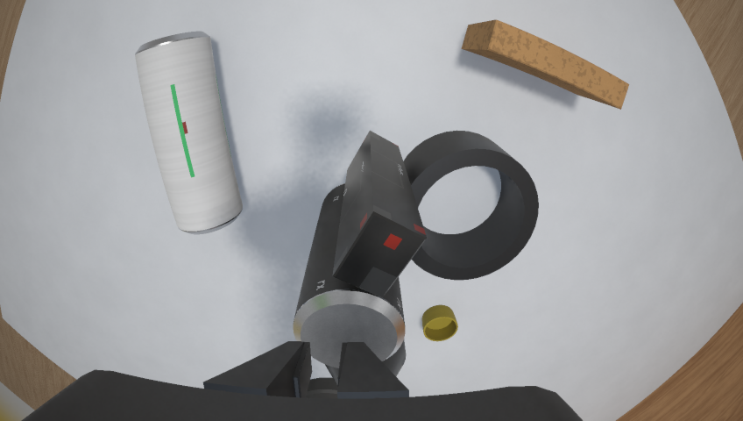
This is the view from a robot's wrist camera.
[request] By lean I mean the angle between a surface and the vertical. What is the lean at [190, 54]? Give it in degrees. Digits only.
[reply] 37
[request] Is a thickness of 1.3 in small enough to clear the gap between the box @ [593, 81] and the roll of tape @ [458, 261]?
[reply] Yes.
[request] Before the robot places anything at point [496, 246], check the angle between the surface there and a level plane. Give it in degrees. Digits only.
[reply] 90
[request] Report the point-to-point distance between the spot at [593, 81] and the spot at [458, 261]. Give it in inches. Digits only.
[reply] 6.1
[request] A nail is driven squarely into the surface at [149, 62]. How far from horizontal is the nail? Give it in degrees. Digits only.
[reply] 82
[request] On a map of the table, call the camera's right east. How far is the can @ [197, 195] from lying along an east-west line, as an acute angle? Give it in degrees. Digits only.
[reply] 85
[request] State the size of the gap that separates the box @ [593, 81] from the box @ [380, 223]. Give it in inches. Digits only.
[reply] 3.3
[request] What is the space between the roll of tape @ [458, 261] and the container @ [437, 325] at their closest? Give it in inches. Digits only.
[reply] 2.6
